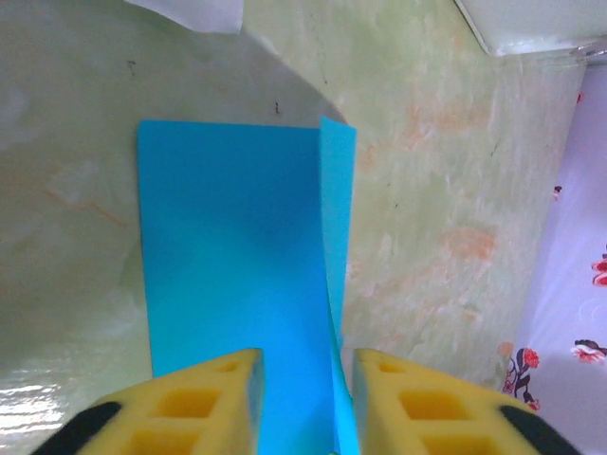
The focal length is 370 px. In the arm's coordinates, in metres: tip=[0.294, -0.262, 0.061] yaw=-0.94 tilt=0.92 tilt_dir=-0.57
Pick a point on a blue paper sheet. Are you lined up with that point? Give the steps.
Blue paper sheet: at (241, 239)
Going straight down, the gripper lands at: (206, 298)
Gap right in the picture ≈ 0.013 m
Gap up in the picture ≈ 0.018 m
Picture right, in the arm's axes = (cos(yaw), sin(yaw)) = (cos(-0.94), sin(-0.94)) = (0.590, -0.808)
Picture up, in the arm's axes = (-sin(yaw), cos(yaw)) = (0.808, 0.590)
Move = gap right · picture right + gap up · picture up = 0.013 · (0.590, -0.808) + 0.018 · (0.808, 0.590) = (0.022, 0.000) m
Goal = tip + move = (0.294, -0.262) + (0.022, 0.000) = (0.316, -0.262) m
Length of the move = √(0.022² + 0.000²) = 0.022 m
Lined up (within 0.02 m)? 0.022 ≥ 0.02, so no
